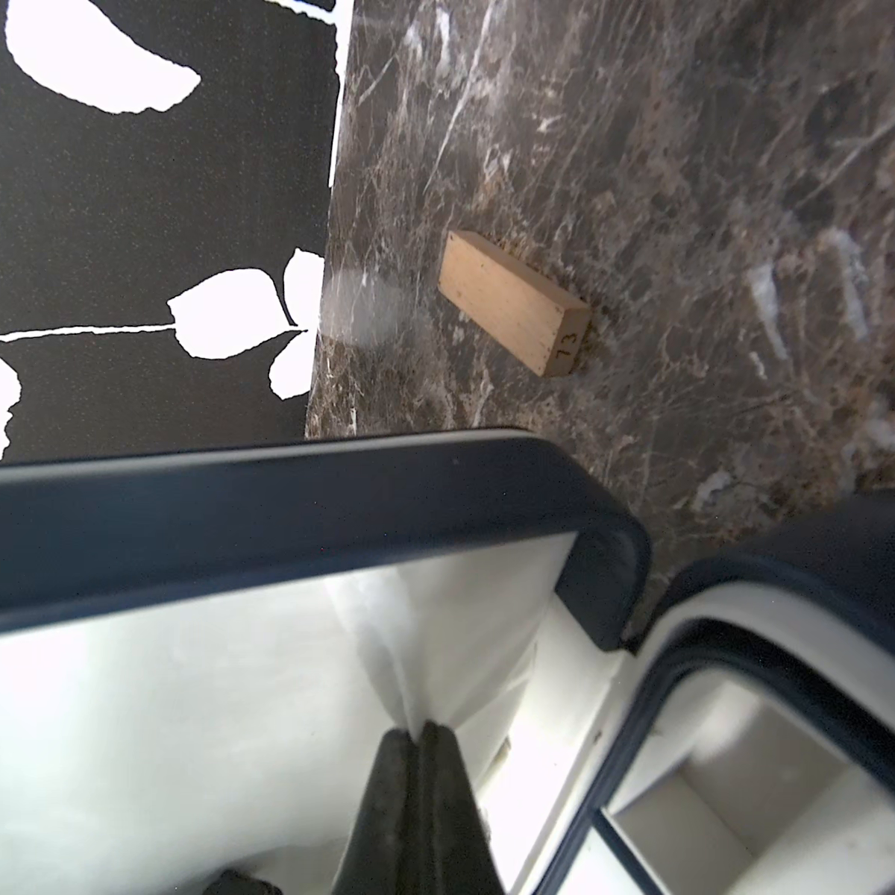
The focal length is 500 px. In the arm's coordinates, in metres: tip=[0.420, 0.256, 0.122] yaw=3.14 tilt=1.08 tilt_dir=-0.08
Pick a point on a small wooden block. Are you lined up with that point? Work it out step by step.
Small wooden block: pixel (511, 302)
Going straight down, the gripper lands at: (476, 716)
Offset right in the image ≈ -0.093 m, ignoring height (the point only appears right of the landing spot because of the viewpoint)
Offset up in the image ≈ 0.062 m
Image right, in the arm's axes = (cos(yaw), sin(yaw)) = (cos(3.14), sin(3.14)) = (-1.000, 0.002)
Image up, in the arm's axes = (-sin(yaw), cos(yaw)) = (-0.002, -1.000)
Move = offset right * image right + offset up * image up = -0.093 * (-1.000, 0.002) + 0.062 * (-0.002, -1.000) = (0.093, -0.062) m
Goal = tip + move = (0.420, 0.256) + (0.093, -0.062) = (0.513, 0.194) m
Distance to move = sqrt(0.093^2 + (-0.062)^2) = 0.112 m
Lined up (within 0.02 m)? 0.112 >= 0.02, so no
